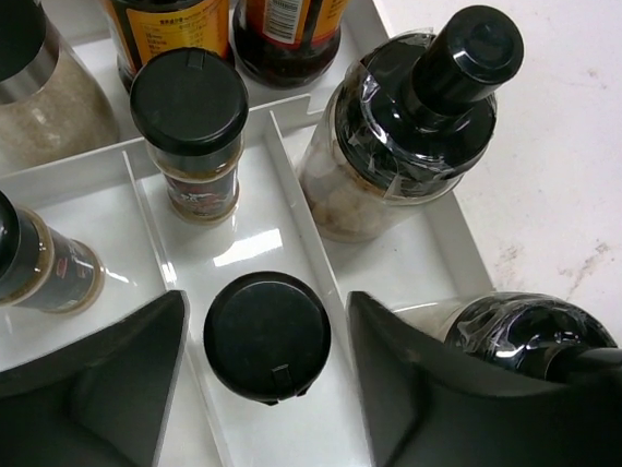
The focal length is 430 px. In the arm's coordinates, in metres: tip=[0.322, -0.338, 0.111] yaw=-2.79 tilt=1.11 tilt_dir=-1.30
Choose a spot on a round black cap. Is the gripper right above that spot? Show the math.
Round black cap: pixel (266, 324)
Where the gripper would land: (265, 301)
Gap right in the image ≈ -0.001 m
Gap up in the image ≈ -0.009 m
Image right, in the arm's axes = (cos(yaw), sin(yaw)) = (cos(-2.79), sin(-2.79)) = (-0.939, -0.344)
Image up, in the arm's axes = (-sin(yaw), cos(yaw)) = (0.344, -0.939)
Move = gap right × image right + gap up × image up = -0.001 × (-0.939, -0.344) + (-0.009) × (0.344, -0.939) = (-0.002, 0.009) m
Goal = tip + move = (0.322, -0.338) + (-0.002, 0.009) = (0.320, -0.329) m
Distance to move = √((-0.002)² + 0.009²) = 0.009 m
Lined up (within 0.02 m)? 0.009 < 0.02, so yes
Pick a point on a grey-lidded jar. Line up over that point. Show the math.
Grey-lidded jar: pixel (9, 72)
Where the gripper would land: (265, 301)
Gap right in the image ≈ -0.094 m
Gap up in the image ≈ 0.081 m
Image right, in the arm's axes = (cos(yaw), sin(yaw)) = (cos(-2.79), sin(-2.79)) = (-0.939, -0.344)
Image up, in the arm's axes = (-sin(yaw), cos(yaw)) = (0.344, -0.939)
Move = gap right × image right + gap up × image up = -0.094 × (-0.939, -0.344) + 0.081 × (0.344, -0.939) = (0.116, -0.044) m
Goal = tip + move = (0.322, -0.338) + (0.116, -0.044) = (0.438, -0.382) m
Distance to move = √(0.116² + (-0.044)²) = 0.124 m
Lined up before the move (within 0.02 m)? 0.124 ≥ 0.02, so no
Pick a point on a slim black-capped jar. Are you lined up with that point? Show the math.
Slim black-capped jar: pixel (189, 97)
Where the gripper would land: (265, 301)
Gap right in the image ≈ -0.028 m
Gap up in the image ≈ 0.068 m
Image right, in the arm's axes = (cos(yaw), sin(yaw)) = (cos(-2.79), sin(-2.79)) = (-0.939, -0.344)
Image up, in the arm's axes = (-sin(yaw), cos(yaw)) = (0.344, -0.939)
Move = gap right × image right + gap up × image up = -0.028 × (-0.939, -0.344) + 0.068 × (0.344, -0.939) = (0.050, -0.054) m
Goal = tip + move = (0.322, -0.338) + (0.050, -0.054) = (0.372, -0.392) m
Distance to move = √(0.050² + (-0.054)²) = 0.074 m
Lined up (within 0.02 m)? 0.074 ≥ 0.02, so no
